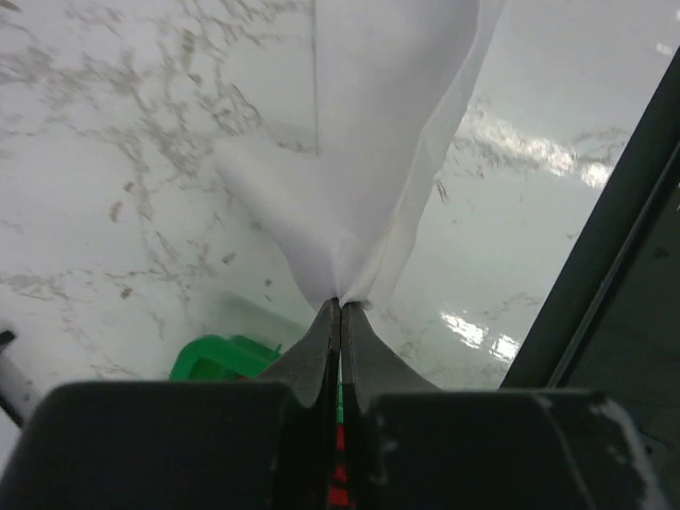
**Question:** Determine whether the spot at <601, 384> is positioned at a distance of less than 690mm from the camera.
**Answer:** yes

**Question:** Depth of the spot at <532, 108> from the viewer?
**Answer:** I'd say 27.3cm.

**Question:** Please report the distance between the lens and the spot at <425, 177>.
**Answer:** It's roughly 27.2cm from the lens.

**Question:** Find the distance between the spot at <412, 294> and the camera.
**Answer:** I'd say 29.4cm.

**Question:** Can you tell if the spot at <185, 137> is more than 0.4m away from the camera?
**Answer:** no

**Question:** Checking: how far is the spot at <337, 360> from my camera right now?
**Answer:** It's roughly 9.2cm from the lens.

